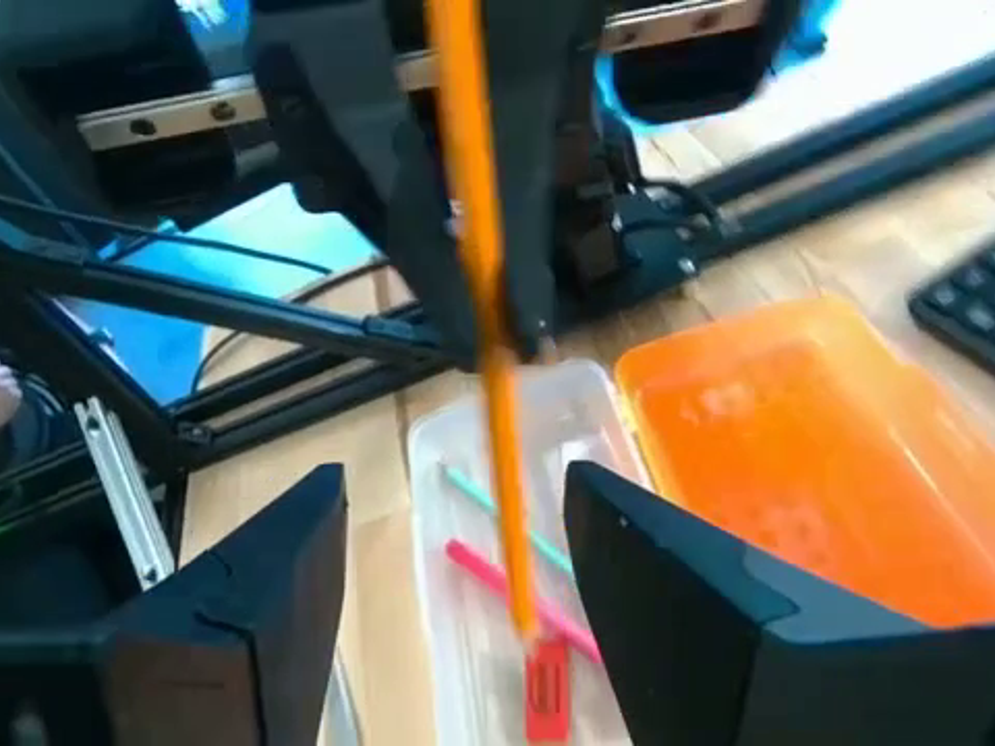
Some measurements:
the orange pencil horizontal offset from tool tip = 0.2 inches right
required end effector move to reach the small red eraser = 2.4 inches right / 8.3 inches down / 6.0 inches forward
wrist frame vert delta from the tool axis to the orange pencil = 1.1 inches up
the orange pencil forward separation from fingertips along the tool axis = 0.9 inches
